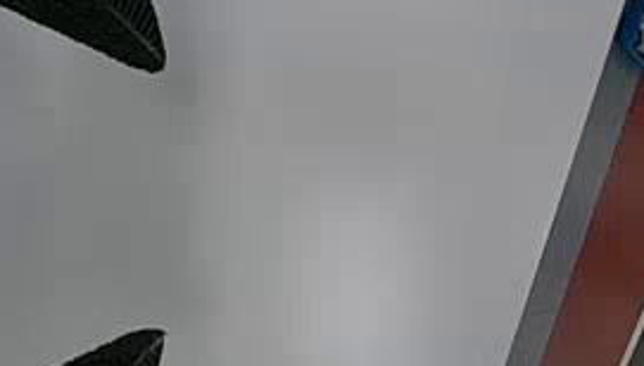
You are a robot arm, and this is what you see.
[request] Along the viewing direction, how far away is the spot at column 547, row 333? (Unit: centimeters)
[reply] 216.5cm
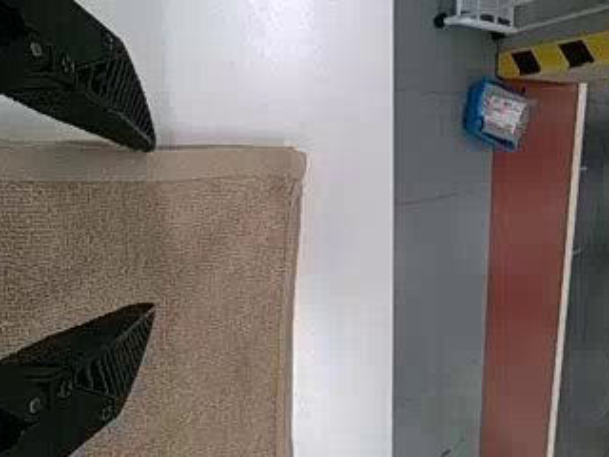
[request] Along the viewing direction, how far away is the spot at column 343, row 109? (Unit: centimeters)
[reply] 29.0cm
